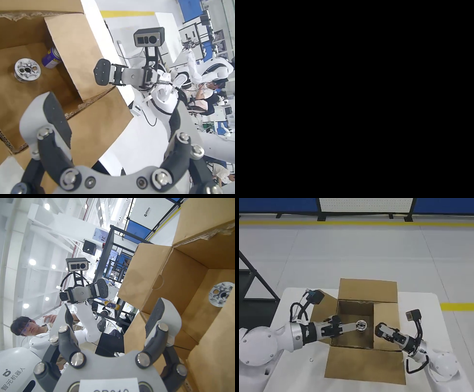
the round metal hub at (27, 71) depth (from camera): 12.6 inches
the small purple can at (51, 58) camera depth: 13.3 inches
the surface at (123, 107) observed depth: 15.6 inches
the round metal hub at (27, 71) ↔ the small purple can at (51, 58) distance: 2.9 inches
